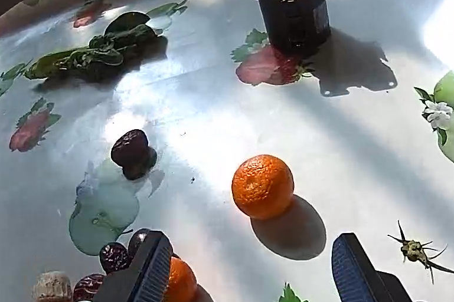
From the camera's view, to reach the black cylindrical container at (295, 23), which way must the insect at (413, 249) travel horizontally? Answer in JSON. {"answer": "left"}
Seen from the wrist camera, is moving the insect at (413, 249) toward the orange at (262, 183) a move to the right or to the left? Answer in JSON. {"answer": "left"}
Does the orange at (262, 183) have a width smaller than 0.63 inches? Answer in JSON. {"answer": false}
